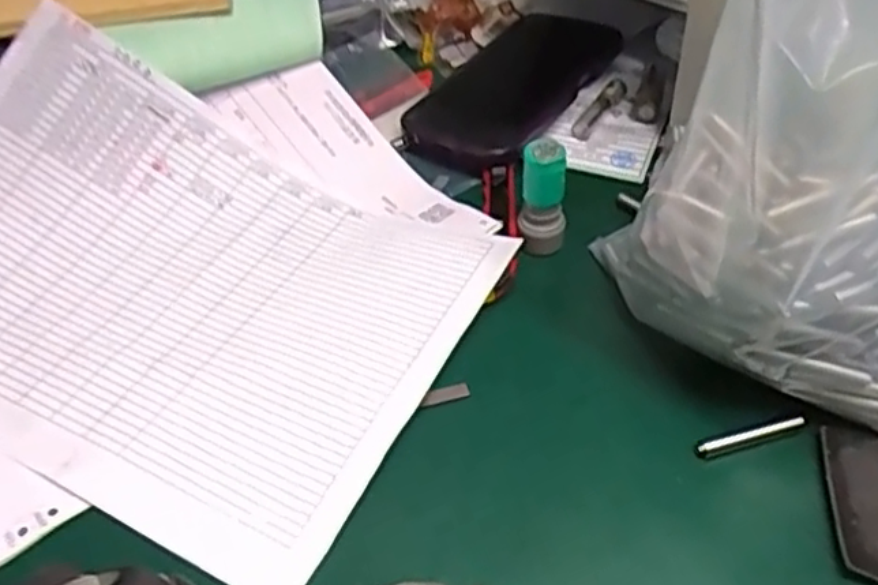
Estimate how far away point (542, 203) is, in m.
0.42
